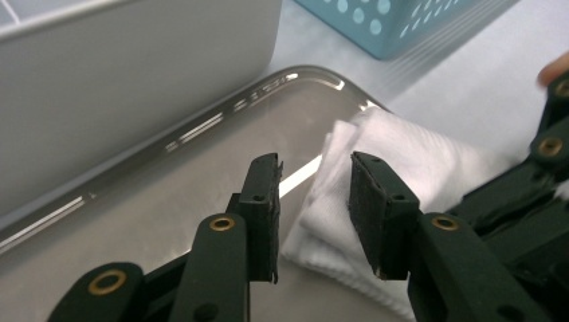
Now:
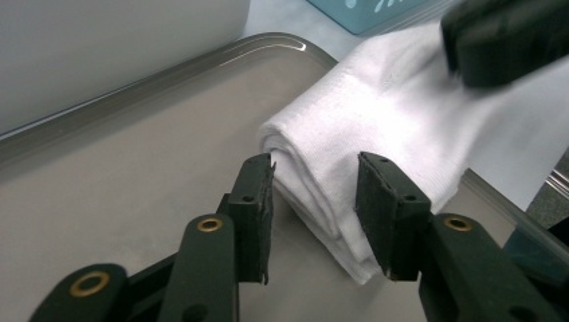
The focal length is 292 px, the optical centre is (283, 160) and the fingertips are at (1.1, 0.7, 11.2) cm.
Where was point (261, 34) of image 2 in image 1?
[287, 67]
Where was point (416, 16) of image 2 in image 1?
[439, 33]
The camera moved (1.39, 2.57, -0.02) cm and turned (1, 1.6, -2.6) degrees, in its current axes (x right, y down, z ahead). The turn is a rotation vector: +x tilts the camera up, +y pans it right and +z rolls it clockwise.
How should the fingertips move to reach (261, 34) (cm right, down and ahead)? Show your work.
In image 1: (287, 67)
Lens distortion: small
Without the rotation = (287, 67) rotated by (-1, -1.6, 2.6) degrees = (283, 73)
Disparity in y = 73 − 34 = 39 px
Pixels from centre = 73 − 160 = -87 px
Depth = (focal length × move down − pixels from centre × move ahead) / disparity = (292 × 2.57 − (-87) × (-0.02)) / 39 = (750.44 − 1.74) / 39 = 748.7 / 39 = 19.2 cm
Right of the camera = (x − centre x) × depth / focal length = (261 − 283) × 19.2 / 292 = -1.4 cm
Down from the camera = (y − centre y) × depth / focal length = (34 − 160) × 19.2 / 292 = -8.3 cm
From the fingertips = (right, down, depth) − fingertips = (-1.4, -8.3, 19.2) − (1.1, 0.7, 11.2) = (-2.5, -9.0, 8.0) cm
Would the fingertips close on that exact spot? no
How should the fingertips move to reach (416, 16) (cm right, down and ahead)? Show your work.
In image 1: (439, 33)
Lens distortion: small
Without the rotation = (439, 33) rotated by (-1, -1.6, 2.6) degrees = (433, 48)
Disparity in y = 48 − 16 = 32 px
Pixels from centre = 48 − 160 = -112 px
Depth = (focal length × move down − pixels from centre × move ahead) / disparity = (292 × 2.57 − (-112) × (-0.02)) / 32 = (750.44 − 2.24) / 32 = 748.2 / 32 = 23.4 cm
Right of the camera ≈ 10.8 cm
Down from the camera ≈ -11.7 cm
From the fingertips = (right, down, depth) − fingertips = (10.8, -11.7, 23.4) − (1.1, 0.7, 11.2) = (9.7, -12.4, 12.2) cm
Would the fingertips close on that exact spot? no
